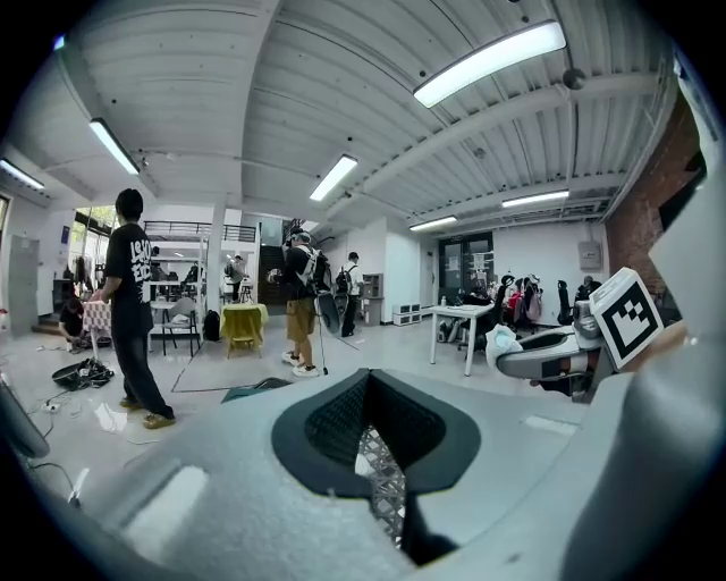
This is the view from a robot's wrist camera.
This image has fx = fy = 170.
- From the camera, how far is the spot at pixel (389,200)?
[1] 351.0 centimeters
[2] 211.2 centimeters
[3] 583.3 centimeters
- [1] 351.0 centimeters
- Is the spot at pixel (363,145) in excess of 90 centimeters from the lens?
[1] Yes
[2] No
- [1] Yes
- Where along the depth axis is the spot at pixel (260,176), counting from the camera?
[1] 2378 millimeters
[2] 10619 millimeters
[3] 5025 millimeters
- [1] 2378 millimeters
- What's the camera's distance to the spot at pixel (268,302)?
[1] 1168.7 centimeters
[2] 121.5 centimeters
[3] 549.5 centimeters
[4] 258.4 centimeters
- [3] 549.5 centimeters
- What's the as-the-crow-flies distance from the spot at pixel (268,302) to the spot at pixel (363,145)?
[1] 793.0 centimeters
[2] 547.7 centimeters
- [2] 547.7 centimeters
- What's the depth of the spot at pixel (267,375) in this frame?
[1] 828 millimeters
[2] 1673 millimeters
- [2] 1673 millimeters
